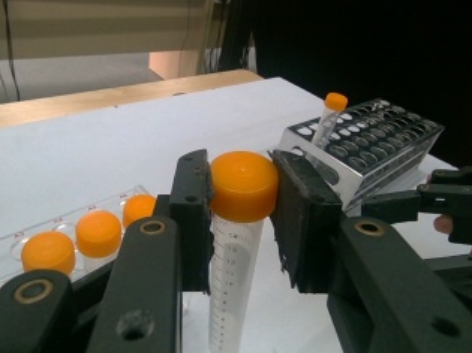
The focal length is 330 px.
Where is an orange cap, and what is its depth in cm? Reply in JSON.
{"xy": [99, 223], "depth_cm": 15.4}
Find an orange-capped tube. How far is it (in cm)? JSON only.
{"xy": [48, 247], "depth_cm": 13.9}
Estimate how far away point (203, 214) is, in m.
0.08
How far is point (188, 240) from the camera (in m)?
0.08
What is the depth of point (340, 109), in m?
0.33
